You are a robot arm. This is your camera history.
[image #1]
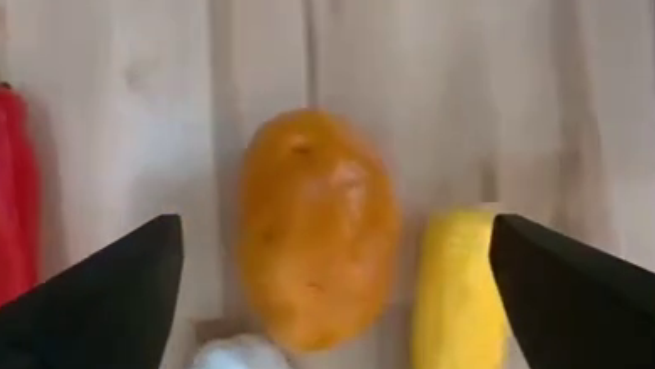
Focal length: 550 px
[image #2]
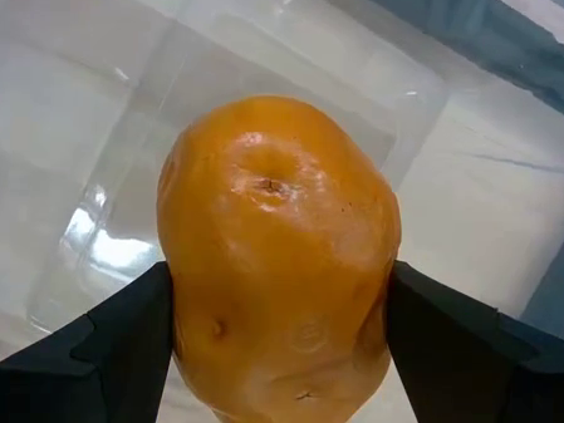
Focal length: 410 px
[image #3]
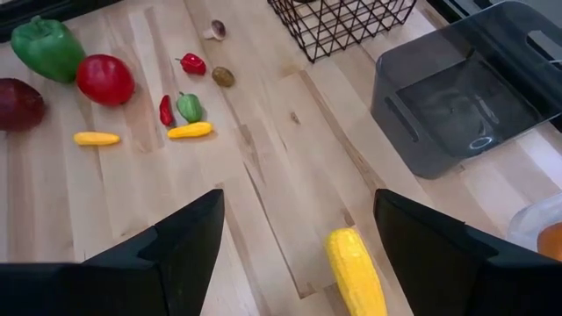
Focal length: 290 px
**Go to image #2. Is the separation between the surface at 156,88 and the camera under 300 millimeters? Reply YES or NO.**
YES

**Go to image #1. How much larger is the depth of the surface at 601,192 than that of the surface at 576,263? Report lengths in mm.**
188 millimeters

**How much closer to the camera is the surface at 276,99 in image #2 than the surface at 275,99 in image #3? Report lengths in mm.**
296 millimeters

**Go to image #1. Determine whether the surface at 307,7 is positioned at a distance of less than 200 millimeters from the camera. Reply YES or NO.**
NO

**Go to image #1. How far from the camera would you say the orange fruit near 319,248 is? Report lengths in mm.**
196 millimeters

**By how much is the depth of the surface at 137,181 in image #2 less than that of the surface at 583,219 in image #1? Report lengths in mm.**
79 millimeters

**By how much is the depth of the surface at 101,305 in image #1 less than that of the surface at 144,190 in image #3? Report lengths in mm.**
283 millimeters

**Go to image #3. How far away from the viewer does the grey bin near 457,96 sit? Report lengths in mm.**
369 millimeters

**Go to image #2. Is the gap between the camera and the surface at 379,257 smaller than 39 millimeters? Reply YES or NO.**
NO

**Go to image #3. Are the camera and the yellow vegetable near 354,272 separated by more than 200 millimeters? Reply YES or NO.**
YES

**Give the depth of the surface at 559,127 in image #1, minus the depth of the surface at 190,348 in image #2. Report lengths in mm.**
174 millimeters

